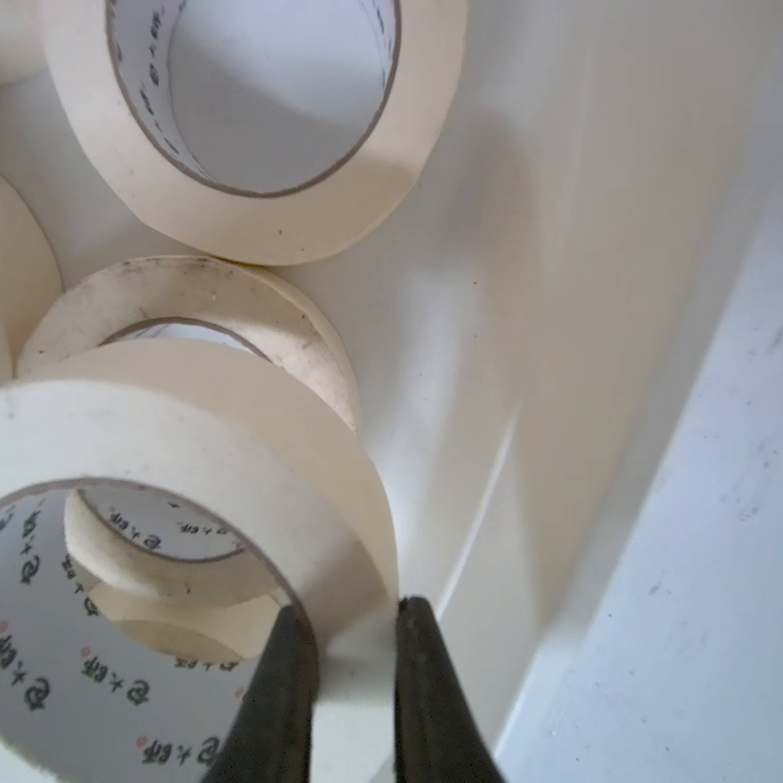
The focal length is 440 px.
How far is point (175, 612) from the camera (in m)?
0.15
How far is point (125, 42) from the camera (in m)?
0.12
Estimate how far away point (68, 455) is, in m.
0.08
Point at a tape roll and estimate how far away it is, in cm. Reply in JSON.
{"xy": [255, 118], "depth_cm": 14.9}
